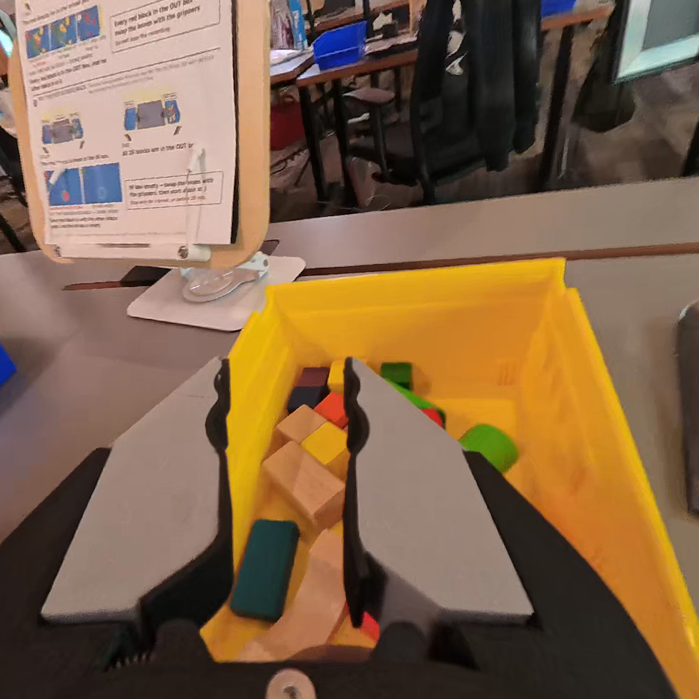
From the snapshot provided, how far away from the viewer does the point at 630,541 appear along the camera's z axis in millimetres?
173

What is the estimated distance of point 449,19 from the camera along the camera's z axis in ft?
4.585

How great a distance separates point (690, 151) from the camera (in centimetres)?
70.8

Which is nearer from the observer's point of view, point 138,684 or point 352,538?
point 138,684

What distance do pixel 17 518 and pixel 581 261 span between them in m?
0.595

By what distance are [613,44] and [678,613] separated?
728 millimetres

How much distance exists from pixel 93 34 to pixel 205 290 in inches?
10.68

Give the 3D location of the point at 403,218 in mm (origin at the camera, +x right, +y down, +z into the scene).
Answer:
(70, -179, 653)

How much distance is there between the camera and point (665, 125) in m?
2.800

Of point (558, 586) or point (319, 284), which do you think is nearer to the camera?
point (558, 586)

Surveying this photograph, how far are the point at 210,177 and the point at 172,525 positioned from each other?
1.275 ft

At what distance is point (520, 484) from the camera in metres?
0.294

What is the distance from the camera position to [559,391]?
276mm

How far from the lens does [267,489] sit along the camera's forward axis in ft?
0.995

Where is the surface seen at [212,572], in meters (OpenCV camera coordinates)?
(-0.023, 0.037, 0.064)

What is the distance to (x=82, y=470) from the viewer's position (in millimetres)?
78

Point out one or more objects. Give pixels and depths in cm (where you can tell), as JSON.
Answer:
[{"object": "orange-red block", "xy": [332, 408]}, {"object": "grey worktop", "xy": [87, 388], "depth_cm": 45.7}, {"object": "teal slab", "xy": [265, 574], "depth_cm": 24.8}, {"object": "stand", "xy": [131, 71], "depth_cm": 41.2}]
